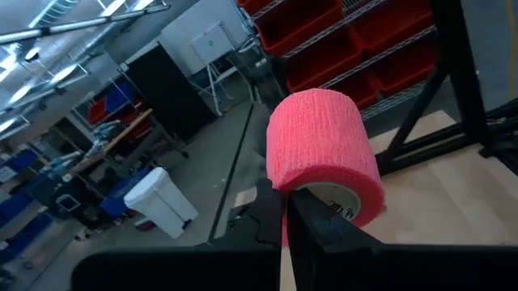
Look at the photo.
Comparing the roll with the bin at (155, 198), the object at greater depth is the bin.
Physically, the bin at (155, 198) is about 0.6 metres in length.
